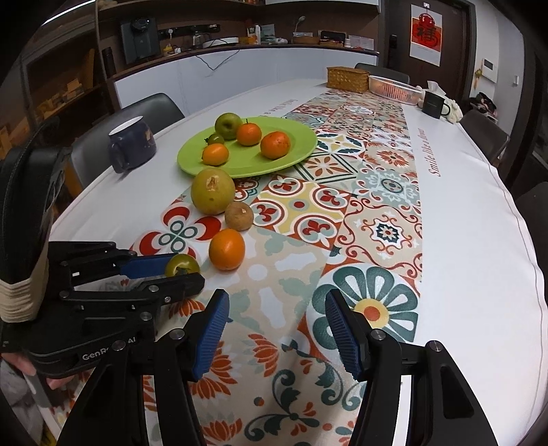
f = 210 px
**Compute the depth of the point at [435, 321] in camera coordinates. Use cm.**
Around 13 cm

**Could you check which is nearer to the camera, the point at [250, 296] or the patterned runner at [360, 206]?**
The point at [250, 296]

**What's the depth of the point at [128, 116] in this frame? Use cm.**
Around 41 cm

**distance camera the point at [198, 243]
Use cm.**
Around 20 cm

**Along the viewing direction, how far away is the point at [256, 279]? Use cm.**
Around 17 cm

